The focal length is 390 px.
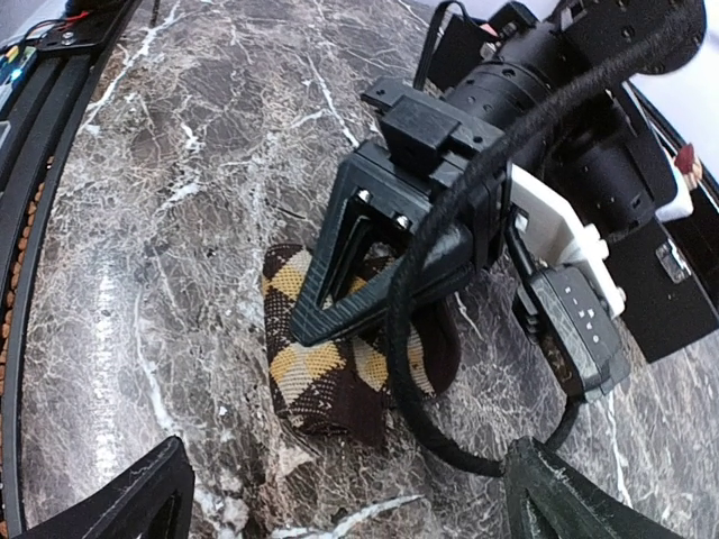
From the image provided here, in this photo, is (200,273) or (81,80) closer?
(200,273)

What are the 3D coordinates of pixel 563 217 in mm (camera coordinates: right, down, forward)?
(80, -20, 127)

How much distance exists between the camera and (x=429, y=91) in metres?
0.34

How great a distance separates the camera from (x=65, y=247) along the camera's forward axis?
166 mm

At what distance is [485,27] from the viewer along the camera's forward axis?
299 mm

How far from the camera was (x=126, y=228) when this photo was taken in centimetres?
18.3

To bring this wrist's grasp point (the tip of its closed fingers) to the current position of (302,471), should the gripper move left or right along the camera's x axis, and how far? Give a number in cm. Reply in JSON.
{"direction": "left", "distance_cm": 2.1}

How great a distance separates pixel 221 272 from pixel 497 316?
162 mm

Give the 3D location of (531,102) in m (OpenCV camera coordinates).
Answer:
(0.082, -0.075, 0.149)

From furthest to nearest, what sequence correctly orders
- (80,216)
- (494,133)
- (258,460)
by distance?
(80,216) > (258,460) > (494,133)

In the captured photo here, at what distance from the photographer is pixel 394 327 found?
11.6cm

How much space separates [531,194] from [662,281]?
0.19 meters

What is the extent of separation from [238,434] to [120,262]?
4.09 inches

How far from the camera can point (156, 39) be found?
0.28 metres

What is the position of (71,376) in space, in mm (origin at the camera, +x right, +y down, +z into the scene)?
(-125, 48, 138)

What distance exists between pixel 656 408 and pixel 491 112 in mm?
267

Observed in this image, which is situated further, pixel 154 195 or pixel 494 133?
pixel 154 195

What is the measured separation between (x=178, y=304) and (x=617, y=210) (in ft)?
0.77

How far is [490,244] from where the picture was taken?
167mm

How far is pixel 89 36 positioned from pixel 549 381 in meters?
0.46

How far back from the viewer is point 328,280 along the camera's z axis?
0.16 metres

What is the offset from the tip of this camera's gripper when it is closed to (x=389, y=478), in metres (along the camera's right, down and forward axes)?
(0.018, 0.044, 0.064)

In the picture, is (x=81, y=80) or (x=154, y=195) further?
(x=81, y=80)

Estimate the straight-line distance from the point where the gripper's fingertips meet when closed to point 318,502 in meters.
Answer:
0.07

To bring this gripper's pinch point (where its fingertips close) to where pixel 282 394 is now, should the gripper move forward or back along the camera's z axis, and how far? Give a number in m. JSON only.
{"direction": "forward", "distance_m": 0.046}

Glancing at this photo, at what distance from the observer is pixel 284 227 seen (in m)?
0.21

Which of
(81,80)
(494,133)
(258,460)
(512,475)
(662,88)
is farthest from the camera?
(662,88)
